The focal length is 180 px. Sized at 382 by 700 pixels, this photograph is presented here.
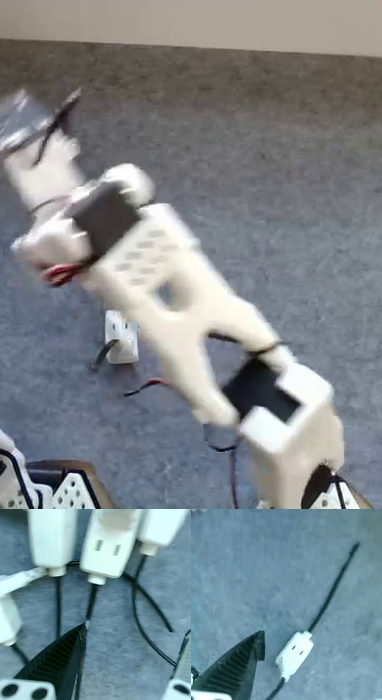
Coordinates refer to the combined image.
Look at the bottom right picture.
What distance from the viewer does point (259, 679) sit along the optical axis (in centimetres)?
26.0

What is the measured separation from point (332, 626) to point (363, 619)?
4.2 cm

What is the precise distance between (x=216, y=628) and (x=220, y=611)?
2.5 centimetres

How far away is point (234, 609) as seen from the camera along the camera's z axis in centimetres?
25.4

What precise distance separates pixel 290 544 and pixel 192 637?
0.187 meters

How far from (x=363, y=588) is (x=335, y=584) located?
0.037 m

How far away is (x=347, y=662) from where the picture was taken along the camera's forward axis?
0.255 m

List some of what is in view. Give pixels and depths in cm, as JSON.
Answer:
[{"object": "white outlet socket", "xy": [294, 653], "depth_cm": 23.6}]

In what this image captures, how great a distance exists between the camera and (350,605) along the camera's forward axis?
0.817 feet

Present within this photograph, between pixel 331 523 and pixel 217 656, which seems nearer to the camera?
pixel 331 523

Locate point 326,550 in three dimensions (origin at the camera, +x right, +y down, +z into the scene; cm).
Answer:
(5.2, -7.1, 24.2)

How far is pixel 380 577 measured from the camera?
0.245m

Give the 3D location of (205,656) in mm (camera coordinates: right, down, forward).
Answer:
(-116, 75, 260)

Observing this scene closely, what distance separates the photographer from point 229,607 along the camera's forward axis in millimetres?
254

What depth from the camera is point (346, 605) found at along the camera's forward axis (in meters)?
0.249

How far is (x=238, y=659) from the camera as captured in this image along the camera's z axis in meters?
0.098
